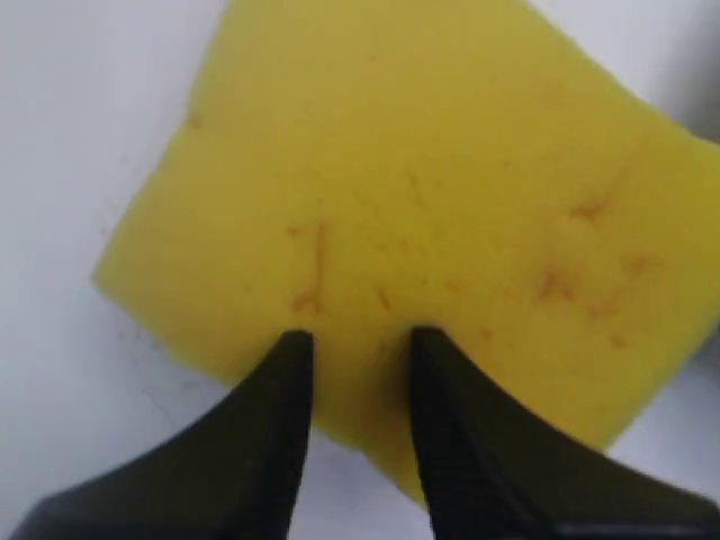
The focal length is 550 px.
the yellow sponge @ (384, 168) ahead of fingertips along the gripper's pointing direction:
2.4 centimeters.
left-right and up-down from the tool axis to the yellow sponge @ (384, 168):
Right by 0.4 centimeters, then up by 4.4 centimeters.
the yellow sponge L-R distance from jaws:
Right by 0.4 centimeters.
